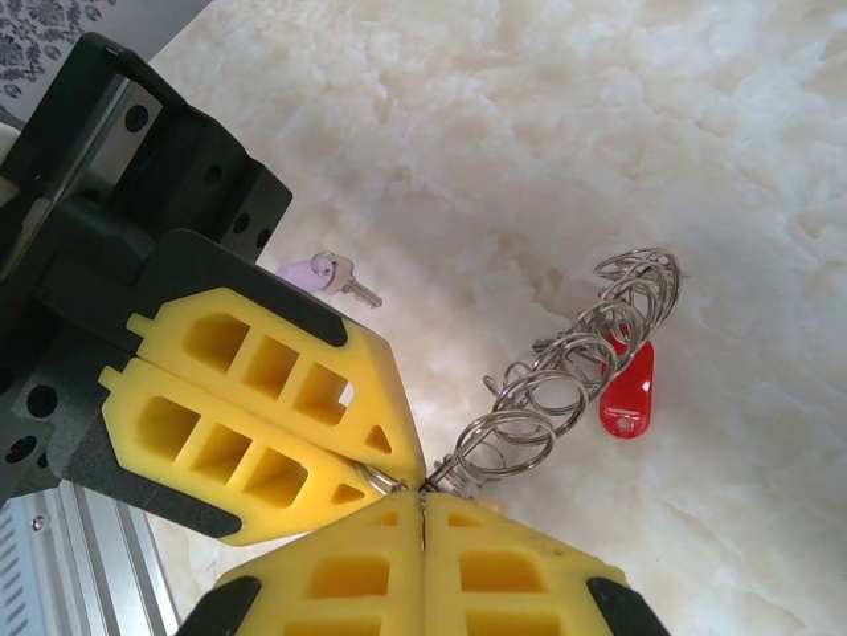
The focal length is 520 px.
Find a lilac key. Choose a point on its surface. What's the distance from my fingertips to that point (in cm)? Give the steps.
Where the fingertips would meet: pixel (427, 520), depth ≈ 9.3 cm
Lilac key: pixel (319, 274), depth ≈ 33.6 cm
Forward = object depth − fingertip depth = 33.6 − 9.3 = 24.3 cm
Right of the fingertips ≈ -6.8 cm
Down from the fingertips ≈ -6.7 cm
Distance = √(forward² + right² + down²) = √(24.3² + (-6.8)² + (-6.7)²) = 26.1 cm
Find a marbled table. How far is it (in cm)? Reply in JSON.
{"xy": [690, 146], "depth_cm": 27.2}
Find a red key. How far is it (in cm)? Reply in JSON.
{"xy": [626, 398], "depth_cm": 22.4}
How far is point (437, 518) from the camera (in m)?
0.079
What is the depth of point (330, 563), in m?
0.070
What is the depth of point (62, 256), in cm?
9.9
